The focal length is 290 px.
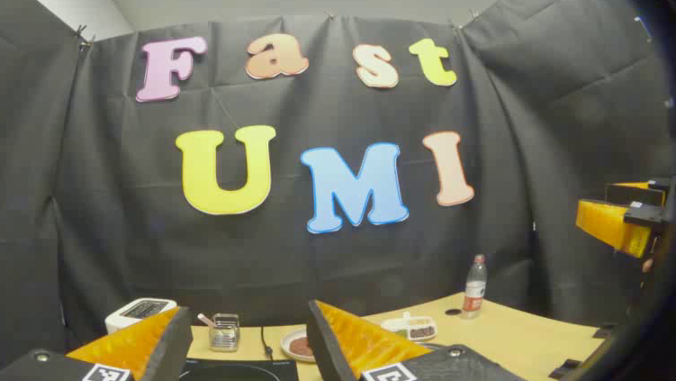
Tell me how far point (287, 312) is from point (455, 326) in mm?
552

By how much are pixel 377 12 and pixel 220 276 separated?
267.3cm

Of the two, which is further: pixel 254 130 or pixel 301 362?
pixel 254 130

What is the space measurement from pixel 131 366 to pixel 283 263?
33.89 inches

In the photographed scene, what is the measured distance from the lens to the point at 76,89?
745mm

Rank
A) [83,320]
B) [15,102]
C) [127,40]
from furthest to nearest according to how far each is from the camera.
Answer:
[127,40] > [83,320] > [15,102]

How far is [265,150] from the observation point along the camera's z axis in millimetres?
924

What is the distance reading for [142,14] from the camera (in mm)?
1645

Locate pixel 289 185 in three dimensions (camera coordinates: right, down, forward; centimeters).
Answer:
(-15.9, -2.0, 93.6)

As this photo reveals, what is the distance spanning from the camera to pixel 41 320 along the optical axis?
461mm

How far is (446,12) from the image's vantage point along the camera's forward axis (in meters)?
2.198

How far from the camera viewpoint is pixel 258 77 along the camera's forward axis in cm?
97.9

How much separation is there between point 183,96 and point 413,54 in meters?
1.025

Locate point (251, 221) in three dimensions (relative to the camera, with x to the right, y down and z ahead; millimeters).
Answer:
(-272, 115, 889)

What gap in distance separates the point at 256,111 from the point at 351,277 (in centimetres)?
73.3

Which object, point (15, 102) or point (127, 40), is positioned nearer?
point (15, 102)

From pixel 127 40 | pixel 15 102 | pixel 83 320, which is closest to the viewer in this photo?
pixel 15 102

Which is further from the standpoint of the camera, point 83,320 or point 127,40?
point 127,40

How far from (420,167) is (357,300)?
0.577 m

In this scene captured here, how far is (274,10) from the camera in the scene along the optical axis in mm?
2033

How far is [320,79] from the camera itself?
1032mm

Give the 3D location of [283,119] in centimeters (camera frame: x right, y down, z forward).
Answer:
(-18.3, -28.3, 96.9)

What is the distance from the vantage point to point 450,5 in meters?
2.103
